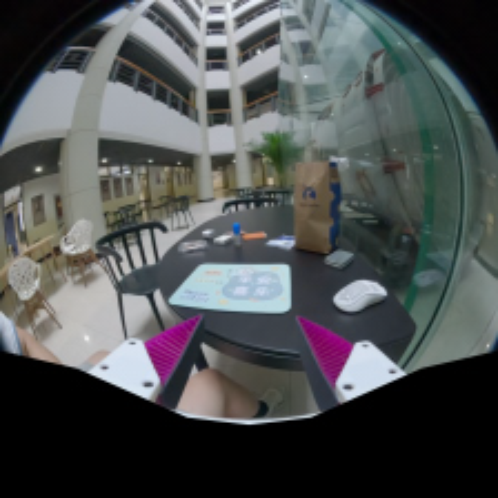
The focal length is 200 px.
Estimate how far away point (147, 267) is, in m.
1.306
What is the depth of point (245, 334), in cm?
29.8
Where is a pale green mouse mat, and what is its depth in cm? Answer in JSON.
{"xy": [232, 287], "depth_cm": 44.5}
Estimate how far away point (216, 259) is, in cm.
63.0
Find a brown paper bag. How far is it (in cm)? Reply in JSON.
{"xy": [314, 207], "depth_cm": 56.0}
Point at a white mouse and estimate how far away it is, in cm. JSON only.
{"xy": [359, 294], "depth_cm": 32.8}
